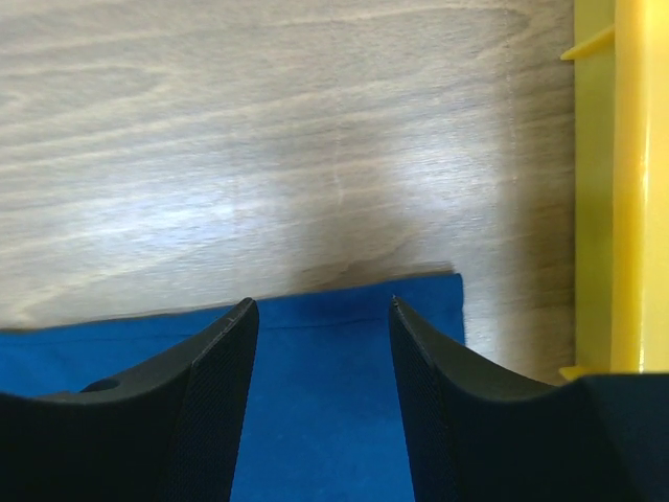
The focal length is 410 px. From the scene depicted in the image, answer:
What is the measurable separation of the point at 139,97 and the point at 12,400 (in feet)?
0.534

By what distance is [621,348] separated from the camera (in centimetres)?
12.0

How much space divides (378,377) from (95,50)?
0.616 feet

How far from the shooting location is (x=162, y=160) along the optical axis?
178 mm

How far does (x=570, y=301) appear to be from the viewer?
178 mm

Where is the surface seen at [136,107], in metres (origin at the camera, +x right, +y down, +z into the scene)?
(-0.086, -0.063, 0.175)

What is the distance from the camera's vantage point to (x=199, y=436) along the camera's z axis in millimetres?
87

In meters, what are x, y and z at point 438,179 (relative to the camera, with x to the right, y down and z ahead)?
(0.043, -0.031, 0.173)

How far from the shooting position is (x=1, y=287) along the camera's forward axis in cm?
19.1

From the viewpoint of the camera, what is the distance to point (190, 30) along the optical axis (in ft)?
0.552

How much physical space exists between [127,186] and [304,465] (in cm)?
15.4

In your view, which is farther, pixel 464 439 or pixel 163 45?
pixel 163 45

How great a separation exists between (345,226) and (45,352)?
0.510 feet

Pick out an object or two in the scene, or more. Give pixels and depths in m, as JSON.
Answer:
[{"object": "blue t-shirt", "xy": [314, 417], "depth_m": 0.193}, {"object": "yellow tray", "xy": [638, 188], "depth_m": 0.109}]

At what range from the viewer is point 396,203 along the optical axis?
17.5 cm

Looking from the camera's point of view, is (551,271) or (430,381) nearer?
(430,381)

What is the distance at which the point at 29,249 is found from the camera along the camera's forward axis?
7.38 inches

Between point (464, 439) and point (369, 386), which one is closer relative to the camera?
point (464, 439)
